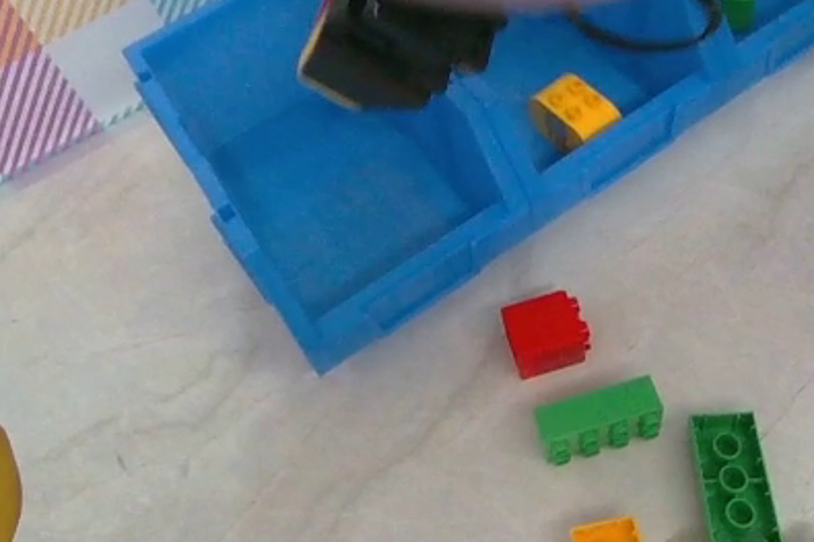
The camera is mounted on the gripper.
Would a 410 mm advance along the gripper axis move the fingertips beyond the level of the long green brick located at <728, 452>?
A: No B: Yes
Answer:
B: Yes
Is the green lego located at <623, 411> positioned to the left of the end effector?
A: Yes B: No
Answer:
B: No
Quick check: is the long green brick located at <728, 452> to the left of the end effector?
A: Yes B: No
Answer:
B: No
